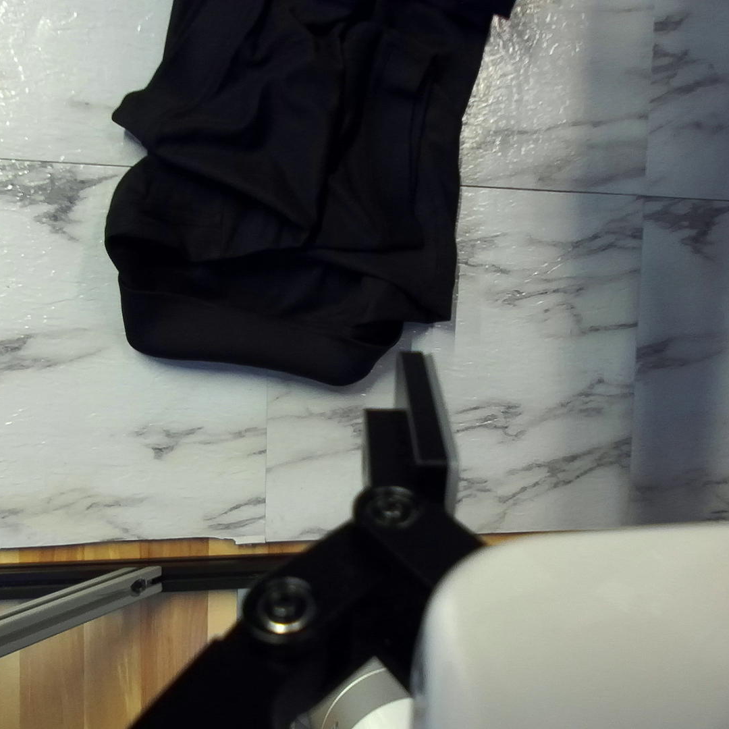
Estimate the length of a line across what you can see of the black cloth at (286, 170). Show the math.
True span ~ 23.0 cm
Endpoints: (145, 148), (457, 198)
Span in the image = sqrt((457 - 145)**2 + (198 - 148)**2) = 316 px
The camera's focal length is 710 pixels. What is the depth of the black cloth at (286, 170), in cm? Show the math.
Distance = focal length * true span / span in the image = 710 * 23.0 / 316 = 51.7 cm
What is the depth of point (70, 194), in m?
0.496
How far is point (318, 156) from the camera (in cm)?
49.5
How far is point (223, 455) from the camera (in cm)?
53.2
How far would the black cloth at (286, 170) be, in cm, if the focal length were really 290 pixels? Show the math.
Distance = focal length * true span / span in the image = 290 * 23.0 / 316 = 21.1 cm
